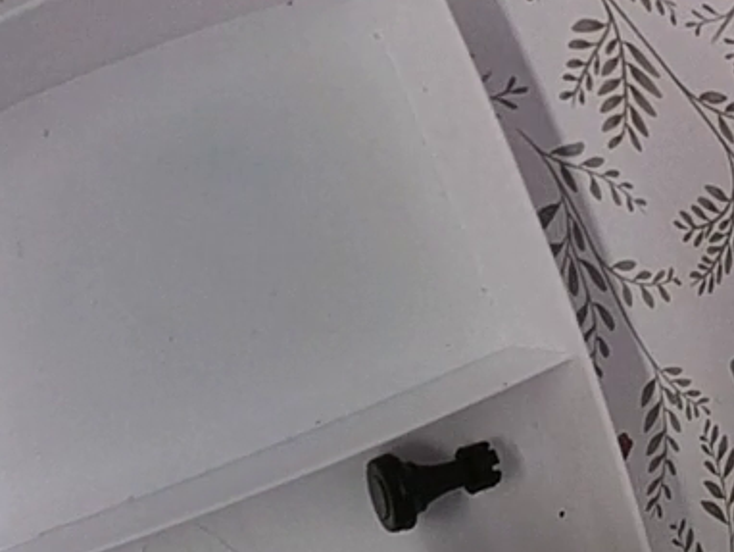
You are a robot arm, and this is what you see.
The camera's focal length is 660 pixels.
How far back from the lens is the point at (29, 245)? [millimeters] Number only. 138
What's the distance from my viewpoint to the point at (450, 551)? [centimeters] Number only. 15
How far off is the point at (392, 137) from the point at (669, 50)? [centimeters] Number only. 9
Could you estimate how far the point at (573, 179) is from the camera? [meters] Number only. 0.16
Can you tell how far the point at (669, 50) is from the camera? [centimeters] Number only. 17
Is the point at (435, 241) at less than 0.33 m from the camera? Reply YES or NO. YES
